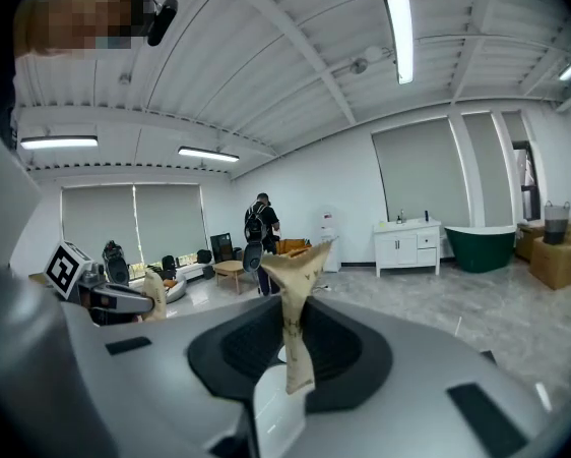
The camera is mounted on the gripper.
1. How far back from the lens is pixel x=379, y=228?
2.20 metres
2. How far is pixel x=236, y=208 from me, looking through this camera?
4.70 metres
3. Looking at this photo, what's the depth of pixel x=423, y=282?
1.60 metres
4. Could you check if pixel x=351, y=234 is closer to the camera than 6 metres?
yes
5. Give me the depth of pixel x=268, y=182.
3.84 metres
